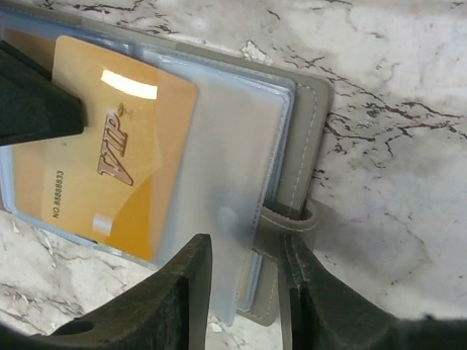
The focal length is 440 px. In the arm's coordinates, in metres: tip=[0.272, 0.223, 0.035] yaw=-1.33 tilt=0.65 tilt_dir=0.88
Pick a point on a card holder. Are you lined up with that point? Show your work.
Card holder: pixel (246, 279)
Going straight down, the gripper lands at: (265, 224)
Offset right in the picture ≈ -0.010 m
Offset up in the picture ≈ -0.028 m
Picture right, in the arm's axes = (cos(yaw), sin(yaw)) = (cos(-1.33), sin(-1.33)) = (0.238, -0.971)
Picture up, in the arm's axes = (-sin(yaw), cos(yaw)) = (0.971, 0.238)
Move = offset right × picture right + offset up × picture up = -0.010 × (0.238, -0.971) + (-0.028) × (0.971, 0.238) = (-0.030, 0.003) m
Target = tip + move = (0.272, 0.223) + (-0.030, 0.003) = (0.242, 0.226) m
Distance to move = √((-0.030)² + 0.003²) = 0.030 m
Lined up (within 0.02 m)? 0.030 ≥ 0.02, so no
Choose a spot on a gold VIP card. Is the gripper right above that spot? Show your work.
Gold VIP card: pixel (94, 178)
Going straight down, the gripper lands at: (265, 224)
Offset right in the picture ≈ -0.073 m
Offset up in the picture ≈ 0.010 m
Picture right, in the arm's axes = (cos(yaw), sin(yaw)) = (cos(-1.33), sin(-1.33)) = (0.238, -0.971)
Picture up, in the arm's axes = (-sin(yaw), cos(yaw)) = (0.971, 0.238)
Move = offset right × picture right + offset up × picture up = -0.073 × (0.238, -0.971) + 0.010 × (0.971, 0.238) = (-0.008, 0.073) m
Target = tip + move = (0.272, 0.223) + (-0.008, 0.073) = (0.264, 0.296) m
Distance to move = √((-0.008)² + 0.073²) = 0.073 m
Lined up (within 0.02 m)? 0.073 ≥ 0.02, so no
